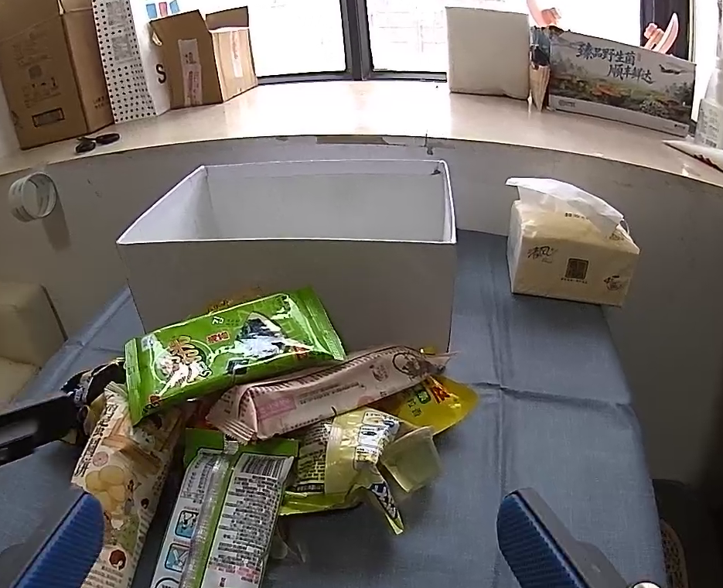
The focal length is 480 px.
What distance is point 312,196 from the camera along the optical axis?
548 millimetres

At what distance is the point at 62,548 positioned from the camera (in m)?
0.073

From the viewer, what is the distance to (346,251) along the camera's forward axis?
356 mm

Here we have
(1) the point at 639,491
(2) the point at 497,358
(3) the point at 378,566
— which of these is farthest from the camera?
(2) the point at 497,358

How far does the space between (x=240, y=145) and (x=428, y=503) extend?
521 millimetres

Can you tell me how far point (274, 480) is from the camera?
0.870 feet

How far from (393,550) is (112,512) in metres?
0.176

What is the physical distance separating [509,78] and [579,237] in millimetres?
529

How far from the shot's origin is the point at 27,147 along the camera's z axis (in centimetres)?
86.7

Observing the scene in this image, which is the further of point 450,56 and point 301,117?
point 450,56

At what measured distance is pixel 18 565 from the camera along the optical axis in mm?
62

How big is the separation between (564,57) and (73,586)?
0.927m

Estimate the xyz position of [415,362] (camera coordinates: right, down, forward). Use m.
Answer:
(0.039, 0.048, 0.335)

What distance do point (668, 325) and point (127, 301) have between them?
2.512 feet

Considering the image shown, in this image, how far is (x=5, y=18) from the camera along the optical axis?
0.683 m

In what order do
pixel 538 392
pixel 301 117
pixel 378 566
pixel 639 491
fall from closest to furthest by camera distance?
pixel 378 566
pixel 639 491
pixel 538 392
pixel 301 117

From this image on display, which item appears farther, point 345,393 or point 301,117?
point 301,117

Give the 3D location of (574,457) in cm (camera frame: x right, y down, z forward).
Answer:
(16.5, 11.7, 32.1)

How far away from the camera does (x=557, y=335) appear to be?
44.3 cm

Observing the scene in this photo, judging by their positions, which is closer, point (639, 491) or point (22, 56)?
point (639, 491)

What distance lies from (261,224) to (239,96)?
534mm

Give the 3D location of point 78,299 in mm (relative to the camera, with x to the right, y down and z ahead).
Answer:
(-570, -4, 846)

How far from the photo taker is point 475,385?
1.270 ft
